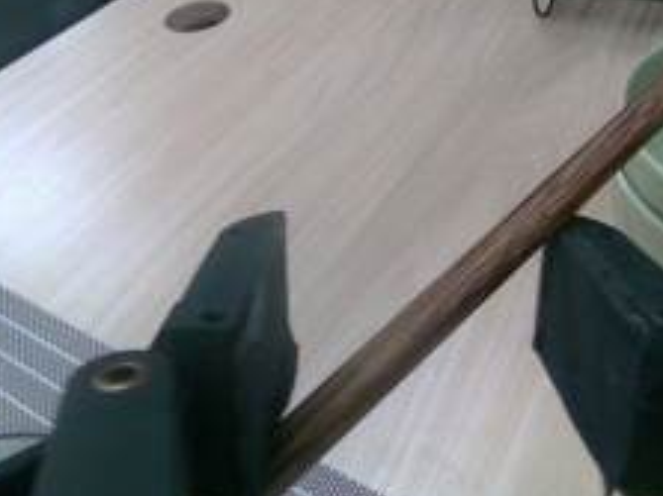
Prompt: Guess how far the point at (132, 158) is from the lens. [cm]
Response: 36.9 centimetres

Prompt: Depth of the chopstick at (497, 256) from the viewer? [cm]
Response: 8.4 centimetres

Prompt: Tell me the distance from the viewpoint to the point at (643, 384). [cm]
Response: 6.6 centimetres

Prompt: How far is the point at (10, 22) away from the chopstick at (497, 256)? [cm]
Response: 113.6 centimetres

Prompt: Check if the point at (114, 307) is closer to camera than the point at (453, 310). (Y/N)
Response: N

Prompt: Guess how far the point at (539, 393) is from the lens. [cm]
Response: 24.2 centimetres

Prompt: Estimate depth: the point at (10, 22). [cm]
Response: 102.2 centimetres

Prompt: How far away from the viewer does the point at (159, 242) sit? [cm]
Response: 32.0 centimetres

